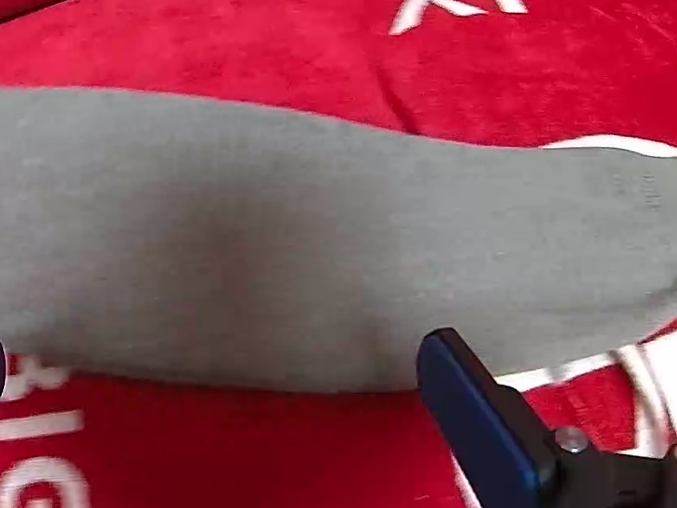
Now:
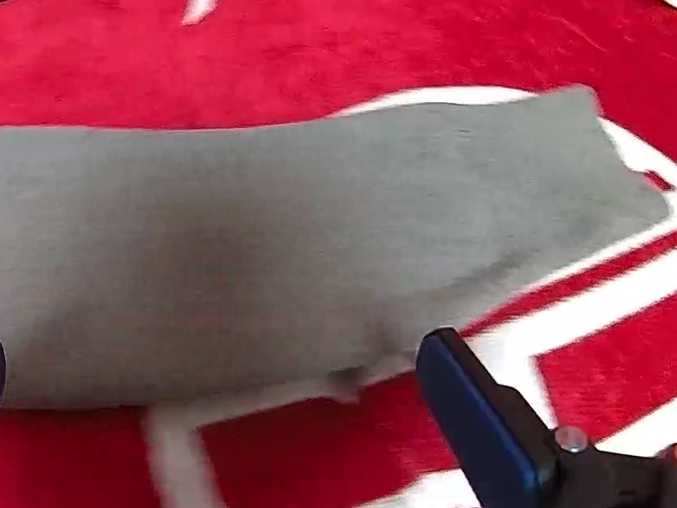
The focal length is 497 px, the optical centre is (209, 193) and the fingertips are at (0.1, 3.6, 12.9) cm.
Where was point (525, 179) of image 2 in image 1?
out of view
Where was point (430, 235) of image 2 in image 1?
[624, 256]
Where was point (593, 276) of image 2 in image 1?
out of view
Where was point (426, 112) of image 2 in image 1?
[622, 156]
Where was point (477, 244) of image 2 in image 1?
[654, 267]
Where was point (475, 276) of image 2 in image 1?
[658, 292]
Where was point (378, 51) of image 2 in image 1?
[573, 94]
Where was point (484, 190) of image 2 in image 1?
[660, 225]
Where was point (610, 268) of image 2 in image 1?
out of view
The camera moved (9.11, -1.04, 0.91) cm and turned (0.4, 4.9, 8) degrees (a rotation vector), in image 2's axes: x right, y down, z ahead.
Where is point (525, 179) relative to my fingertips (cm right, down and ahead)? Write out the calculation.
Same point in image 1: out of view, so can't triangulate
Depth by eye ≈ 16.1 cm
Right of the camera ≈ 12.0 cm
Down from the camera ≈ -0.5 cm
Offset = (right, down, depth) − fingertips = (12.0, -0.5, 16.1) − (0.1, 3.6, 12.9) = (11.9, -4.1, 3.2) cm
Would the fingertips close on that exact spot? no
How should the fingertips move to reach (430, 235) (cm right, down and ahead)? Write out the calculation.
Same point in image 1: (624, 256)
Lens distortion: too large to triangulate
Depth by eye ≈ 16.1 cm
Right of the camera ≈ 7.7 cm
Down from the camera ≈ 1.5 cm
Offset = (right, down, depth) − fingertips = (7.7, 1.5, 16.1) − (0.1, 3.6, 12.9) = (7.6, -2.1, 3.2) cm
Would the fingertips close on that exact spot? no
